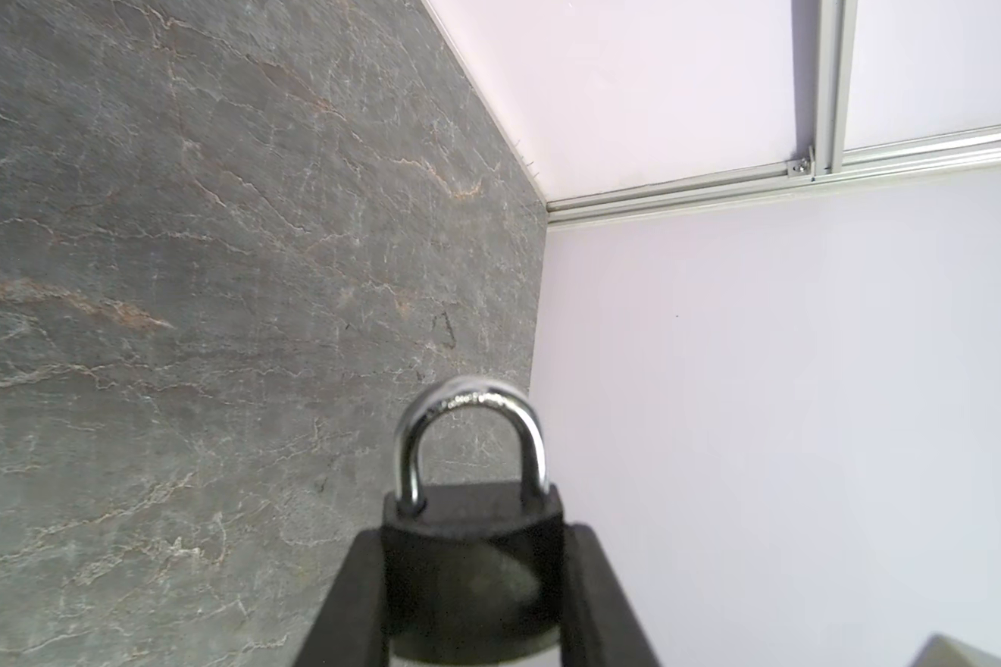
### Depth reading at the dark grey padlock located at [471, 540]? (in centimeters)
Looks like 8.5 cm.

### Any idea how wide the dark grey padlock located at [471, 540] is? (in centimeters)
Something like 3.1 cm.

